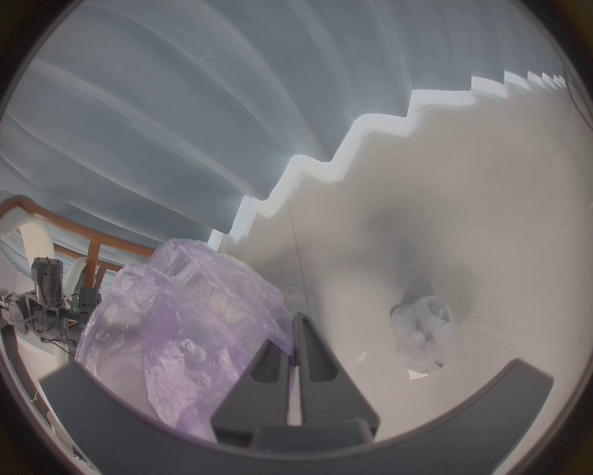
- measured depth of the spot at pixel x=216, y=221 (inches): 18.3
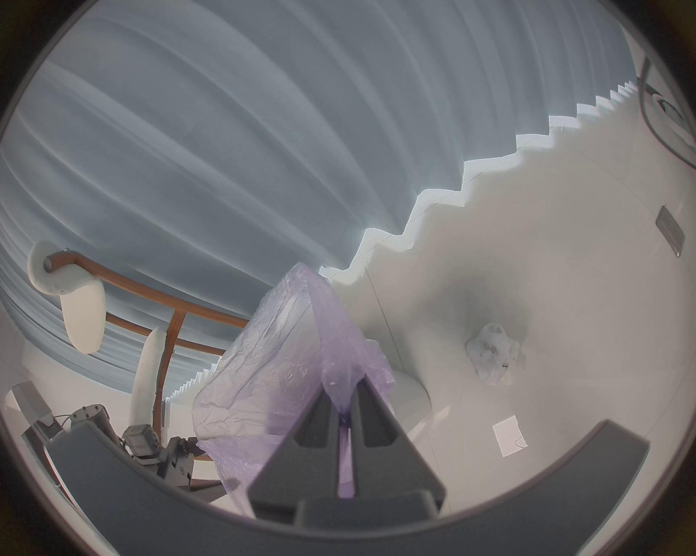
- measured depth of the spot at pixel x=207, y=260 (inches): 16.8
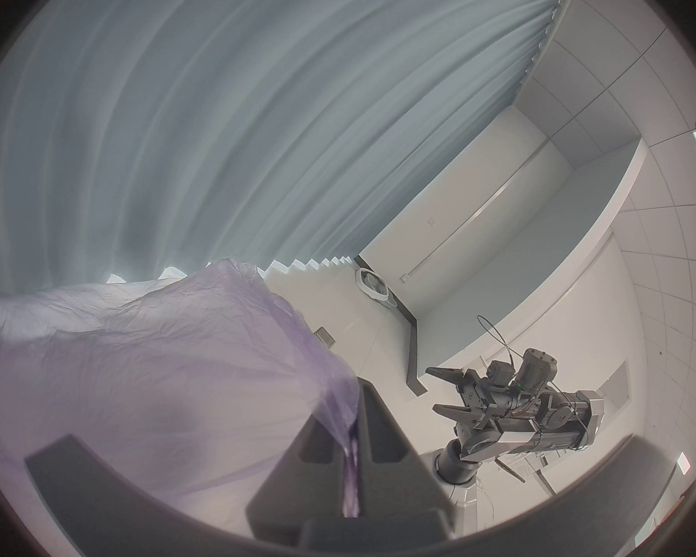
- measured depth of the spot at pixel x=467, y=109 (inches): 39.5
